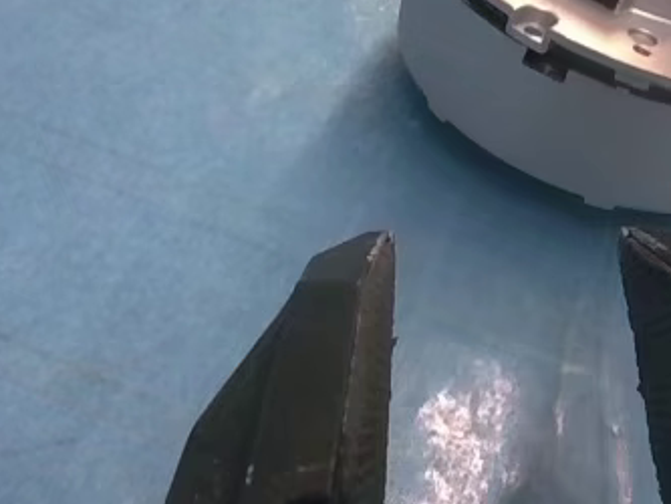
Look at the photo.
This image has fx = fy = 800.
How far from the camera would you say point (567, 329) is?

5.3 inches.

Work out how far point (385, 339) is from the camera's viewpoint.

3.3 inches.

What's the camera depth reading for point (526, 335)?

5.2 inches.

So is point (464, 424) further from the camera than 8 inches, would you say? Write 1 for yes and 0 for no.

0

